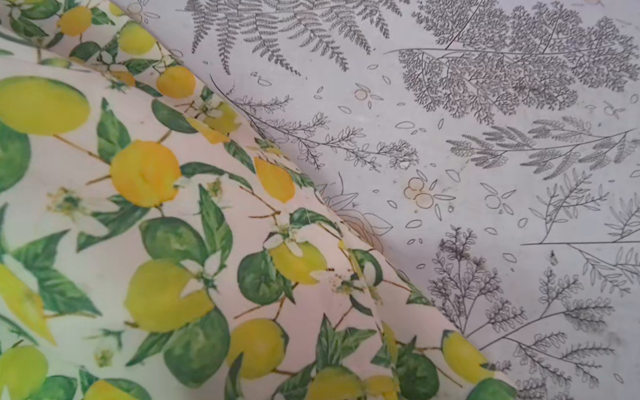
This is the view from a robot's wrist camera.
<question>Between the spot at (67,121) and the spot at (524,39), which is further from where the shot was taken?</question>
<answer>The spot at (524,39)</answer>
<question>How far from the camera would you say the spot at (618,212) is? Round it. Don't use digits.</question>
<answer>Twenty centimetres</answer>
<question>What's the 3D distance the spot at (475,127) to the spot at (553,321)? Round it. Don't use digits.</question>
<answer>Eleven centimetres</answer>
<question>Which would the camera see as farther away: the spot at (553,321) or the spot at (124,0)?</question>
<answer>The spot at (124,0)</answer>
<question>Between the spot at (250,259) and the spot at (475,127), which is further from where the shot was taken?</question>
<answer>The spot at (475,127)</answer>
